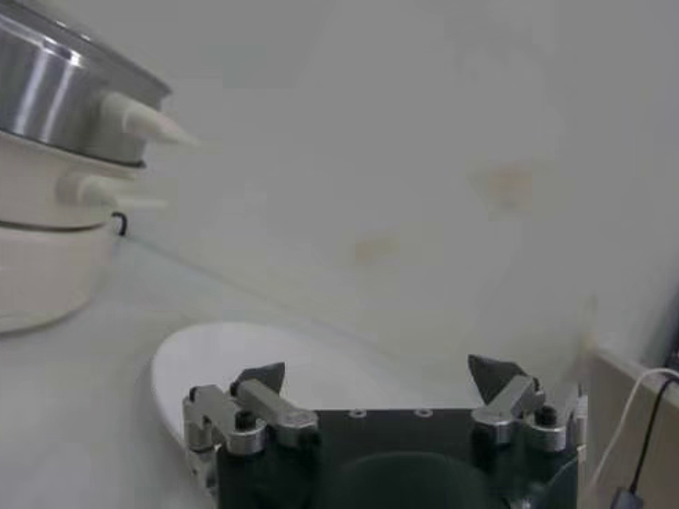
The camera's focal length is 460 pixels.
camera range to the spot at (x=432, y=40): 26.2 inches.
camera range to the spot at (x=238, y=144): 27.3 inches.
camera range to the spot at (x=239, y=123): 27.3 inches.
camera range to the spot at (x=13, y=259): 12.4 inches.
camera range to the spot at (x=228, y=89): 27.2 inches.
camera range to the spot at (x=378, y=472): 5.0 inches.
